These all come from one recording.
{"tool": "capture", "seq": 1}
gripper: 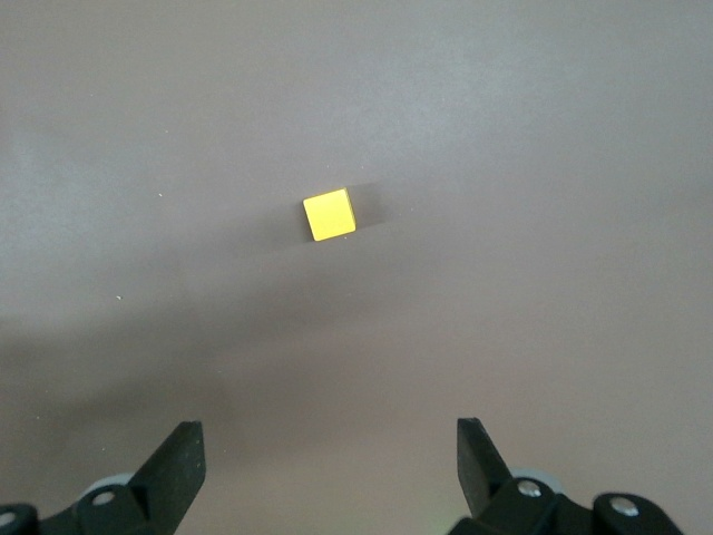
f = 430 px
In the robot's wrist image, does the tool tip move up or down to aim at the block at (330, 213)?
up
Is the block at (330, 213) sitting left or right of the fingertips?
left
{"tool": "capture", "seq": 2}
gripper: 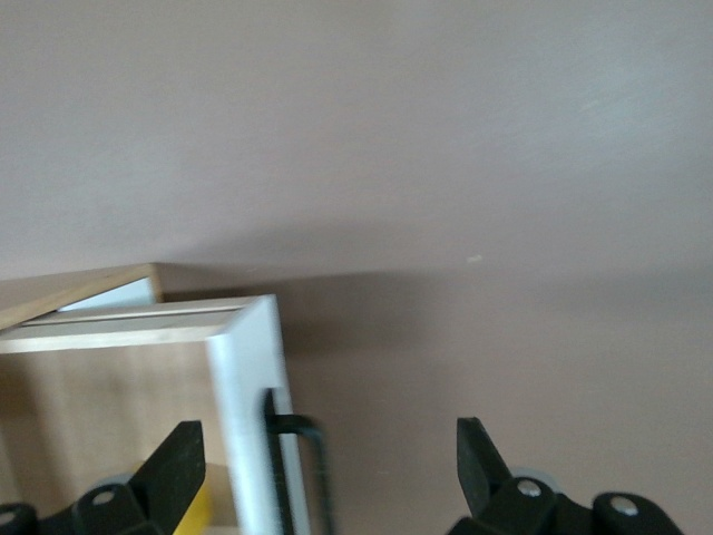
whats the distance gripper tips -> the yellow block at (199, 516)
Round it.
23 cm
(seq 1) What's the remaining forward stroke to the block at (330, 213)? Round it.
35 cm
